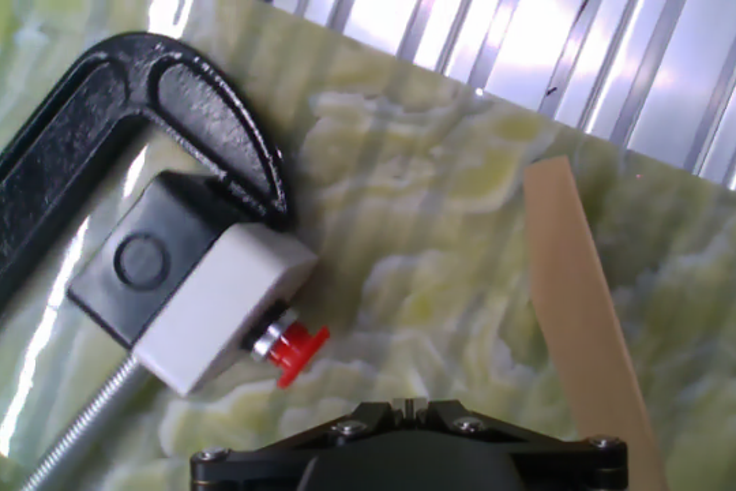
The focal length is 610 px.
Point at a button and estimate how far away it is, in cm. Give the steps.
Position in the image: (142, 257)
Edges: (141, 235), (141, 289)
Size in pixels = 289 - 235 = 54 px
True size: about 2.3 cm
Distance = focal length * true size / size in pixels = 610 * 2.3 / 54 = 26.0 cm
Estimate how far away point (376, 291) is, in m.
0.328
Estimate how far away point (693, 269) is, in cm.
32.0
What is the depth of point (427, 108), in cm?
32.1
